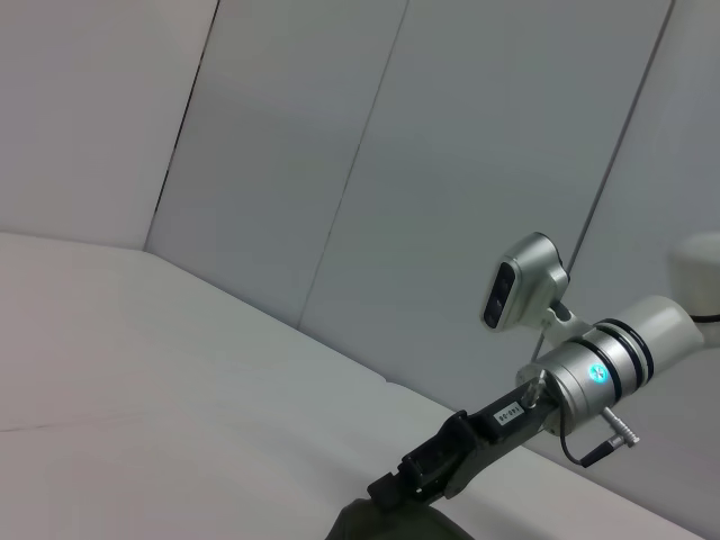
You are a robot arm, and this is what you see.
How far off is the surface at (190, 363) from whoever took this picture?

About 794 millimeters

Which one is less deep in the scene, the surface at (164, 422) or the surface at (270, 254)?

The surface at (164, 422)

Is it the case that the surface at (439, 182) lies farther from the camera than the surface at (286, 376)?

Yes

Identify whichever of the surface at (687, 153) and the surface at (475, 442) lies farther from the camera.

The surface at (687, 153)

